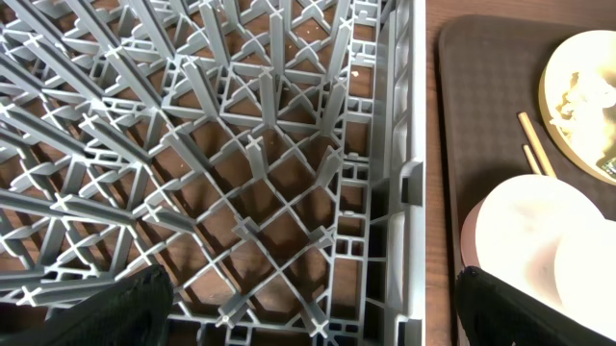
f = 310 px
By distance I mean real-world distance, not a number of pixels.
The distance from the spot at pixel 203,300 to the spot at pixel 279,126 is 0.166 metres.
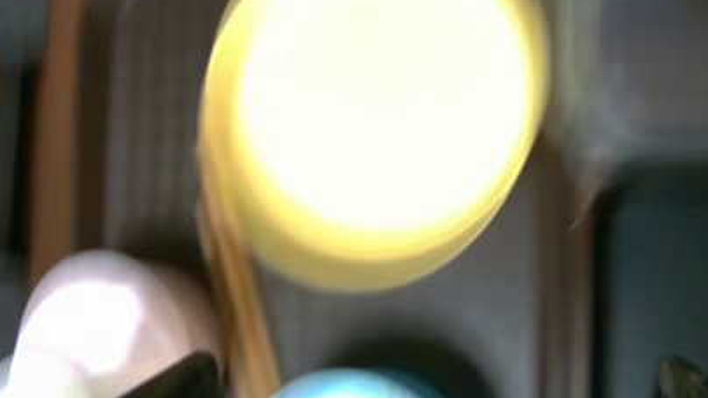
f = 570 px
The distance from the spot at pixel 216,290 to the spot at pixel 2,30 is 0.218 metres.
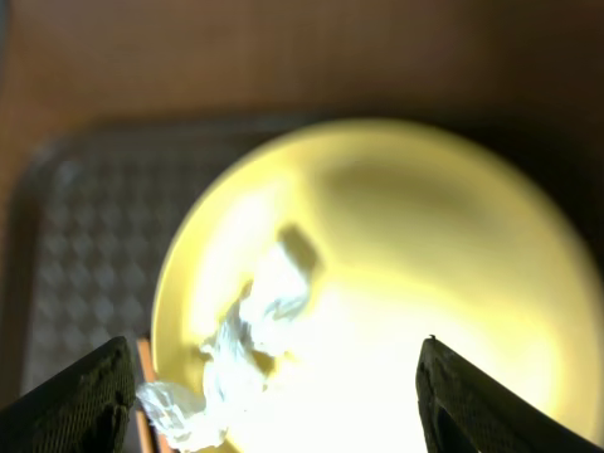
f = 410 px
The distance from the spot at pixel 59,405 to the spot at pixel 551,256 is 0.180 metres.
